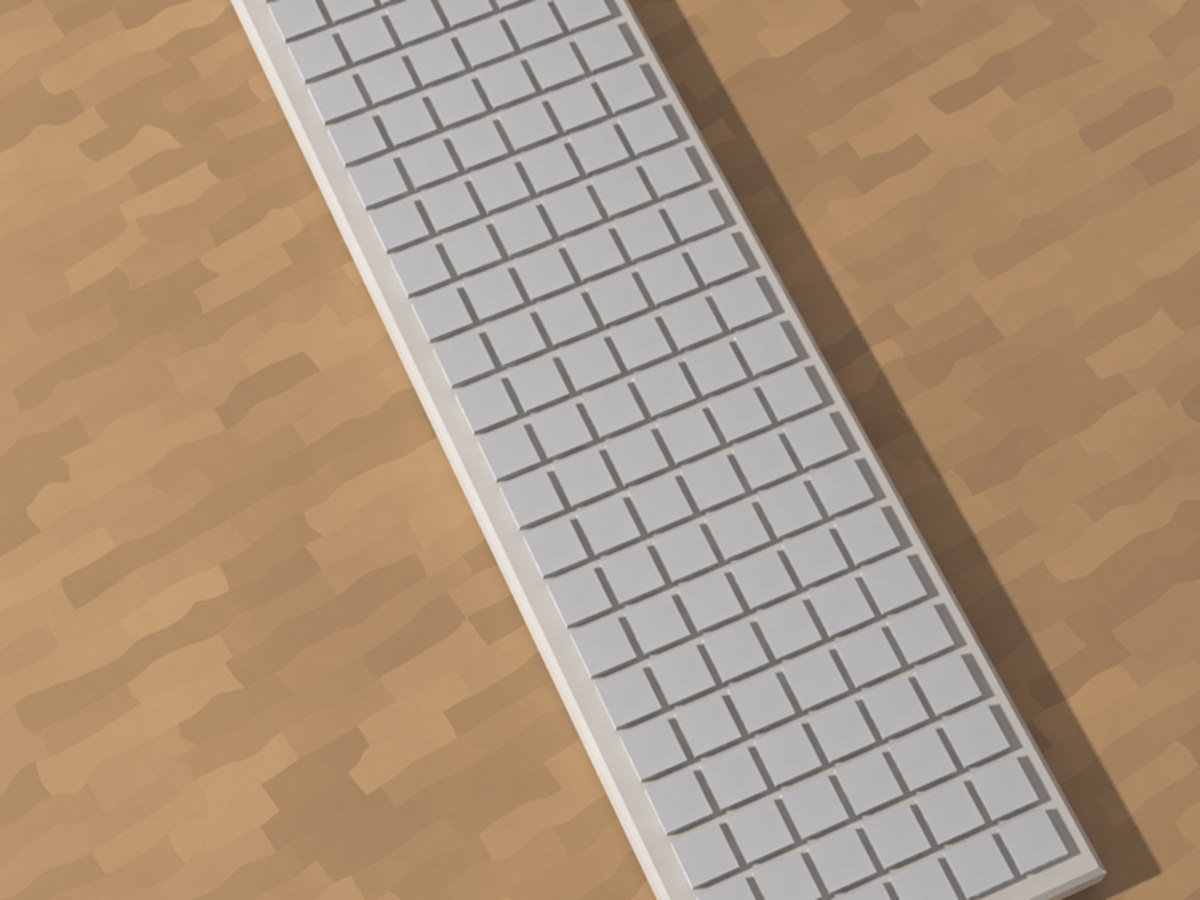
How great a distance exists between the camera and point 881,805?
83.9 centimetres

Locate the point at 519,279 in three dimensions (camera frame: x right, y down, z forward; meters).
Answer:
(-0.028, -0.059, 0.919)

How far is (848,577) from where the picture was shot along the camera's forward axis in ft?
2.85

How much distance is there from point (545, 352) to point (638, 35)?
0.435ft

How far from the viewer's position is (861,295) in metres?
0.93

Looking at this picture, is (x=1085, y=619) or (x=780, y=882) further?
(x=1085, y=619)

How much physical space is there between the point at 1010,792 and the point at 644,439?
6.58 inches

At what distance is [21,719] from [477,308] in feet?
0.67

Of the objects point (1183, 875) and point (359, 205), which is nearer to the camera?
point (1183, 875)

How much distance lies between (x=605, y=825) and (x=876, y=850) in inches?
3.41

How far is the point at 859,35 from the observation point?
0.98 metres

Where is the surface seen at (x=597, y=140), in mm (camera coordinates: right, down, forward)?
(-1, -109, 940)

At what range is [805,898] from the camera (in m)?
0.82

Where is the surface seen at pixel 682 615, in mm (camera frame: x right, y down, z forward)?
(27, 54, 867)

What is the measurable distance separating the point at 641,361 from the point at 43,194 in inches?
8.85

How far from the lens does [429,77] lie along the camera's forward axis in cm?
95.0

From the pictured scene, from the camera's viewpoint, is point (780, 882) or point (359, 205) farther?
point (359, 205)

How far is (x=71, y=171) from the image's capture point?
952 millimetres

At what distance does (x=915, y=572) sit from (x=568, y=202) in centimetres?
17.9

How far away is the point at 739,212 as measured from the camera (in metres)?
0.93

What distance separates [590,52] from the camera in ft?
3.13
